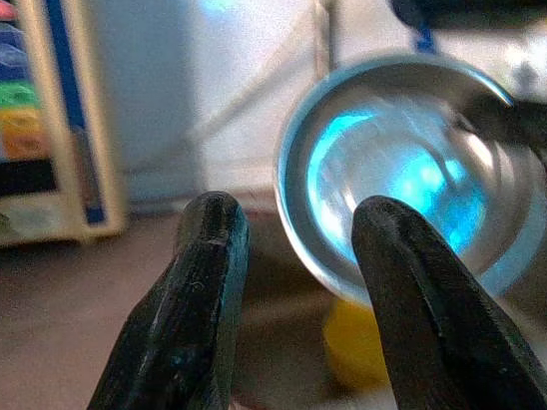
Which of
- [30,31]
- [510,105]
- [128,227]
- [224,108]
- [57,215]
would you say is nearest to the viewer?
[510,105]

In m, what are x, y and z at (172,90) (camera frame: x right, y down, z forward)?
(-0.126, -0.144, 0.504)

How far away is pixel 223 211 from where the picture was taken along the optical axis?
0.091 meters

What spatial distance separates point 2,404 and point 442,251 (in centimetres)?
23.2

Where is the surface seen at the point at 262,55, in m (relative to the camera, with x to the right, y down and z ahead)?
(-0.015, -0.194, 0.521)

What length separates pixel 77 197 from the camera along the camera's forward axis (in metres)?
0.350

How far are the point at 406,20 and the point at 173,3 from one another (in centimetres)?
31.7

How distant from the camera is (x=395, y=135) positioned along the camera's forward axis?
10.37 inches

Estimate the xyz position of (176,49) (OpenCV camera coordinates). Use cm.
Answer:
(-11.9, -19.2, 49.5)

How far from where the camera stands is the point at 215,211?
0.091m

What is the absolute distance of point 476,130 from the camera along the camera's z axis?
256 millimetres

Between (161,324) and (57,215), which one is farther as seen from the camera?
(57,215)

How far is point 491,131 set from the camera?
0.250 m

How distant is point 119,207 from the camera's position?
37.8 centimetres

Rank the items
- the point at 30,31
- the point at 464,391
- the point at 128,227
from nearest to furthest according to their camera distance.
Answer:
the point at 464,391 < the point at 30,31 < the point at 128,227

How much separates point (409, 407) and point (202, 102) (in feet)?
1.608

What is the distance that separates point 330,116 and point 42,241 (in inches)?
11.58

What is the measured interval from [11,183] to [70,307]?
123mm

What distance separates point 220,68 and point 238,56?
0.092 feet

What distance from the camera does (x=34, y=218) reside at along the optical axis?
34.3 cm

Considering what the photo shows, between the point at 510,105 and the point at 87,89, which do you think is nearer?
the point at 510,105

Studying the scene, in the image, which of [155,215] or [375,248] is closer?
[375,248]

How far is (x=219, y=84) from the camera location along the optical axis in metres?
0.517
